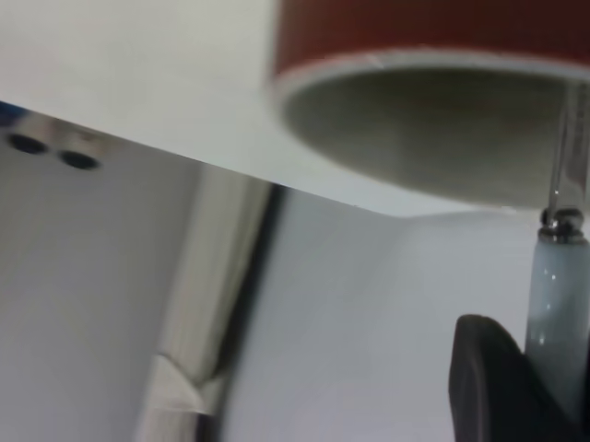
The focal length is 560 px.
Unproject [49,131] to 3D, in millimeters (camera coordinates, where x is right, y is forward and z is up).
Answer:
(-586, 1328, 225)

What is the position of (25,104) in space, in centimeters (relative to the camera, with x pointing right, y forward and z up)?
(-27.4, 56.7, 12.3)

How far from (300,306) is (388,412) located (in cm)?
33.6

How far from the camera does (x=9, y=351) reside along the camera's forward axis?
1.320m

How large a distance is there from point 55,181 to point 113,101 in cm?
98.1

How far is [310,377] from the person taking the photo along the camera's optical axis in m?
0.826

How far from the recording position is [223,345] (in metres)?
1.187

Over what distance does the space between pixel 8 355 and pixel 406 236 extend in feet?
3.499

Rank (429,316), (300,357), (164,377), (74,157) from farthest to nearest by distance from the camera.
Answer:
(74,157), (164,377), (300,357), (429,316)

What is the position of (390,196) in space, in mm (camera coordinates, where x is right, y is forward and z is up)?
(93, 587, 32)

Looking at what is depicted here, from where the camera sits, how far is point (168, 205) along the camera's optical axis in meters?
1.465

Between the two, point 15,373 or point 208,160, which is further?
point 15,373

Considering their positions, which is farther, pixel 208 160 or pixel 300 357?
pixel 300 357

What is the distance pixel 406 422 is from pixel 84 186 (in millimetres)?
1084

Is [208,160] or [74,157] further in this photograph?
[74,157]

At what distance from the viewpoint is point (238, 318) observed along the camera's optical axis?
120.3 centimetres

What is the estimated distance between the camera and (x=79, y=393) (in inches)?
53.62

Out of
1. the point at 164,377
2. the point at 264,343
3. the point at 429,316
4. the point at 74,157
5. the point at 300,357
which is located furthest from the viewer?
the point at 74,157

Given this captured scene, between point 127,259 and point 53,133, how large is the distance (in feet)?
1.130

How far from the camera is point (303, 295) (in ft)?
3.053

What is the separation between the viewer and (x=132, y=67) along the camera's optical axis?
16.55 inches

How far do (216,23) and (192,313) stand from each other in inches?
36.61

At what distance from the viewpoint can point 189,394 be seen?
1158mm
